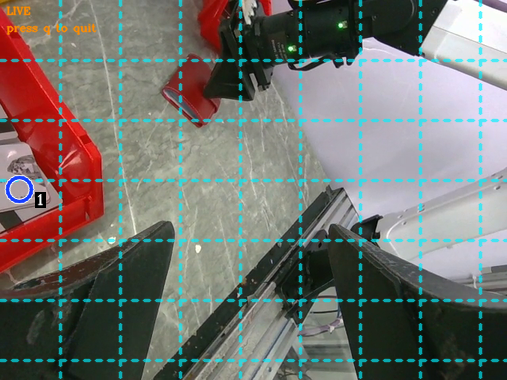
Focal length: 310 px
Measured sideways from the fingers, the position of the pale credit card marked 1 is 193mm to the left.
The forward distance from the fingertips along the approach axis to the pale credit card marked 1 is 79mm.
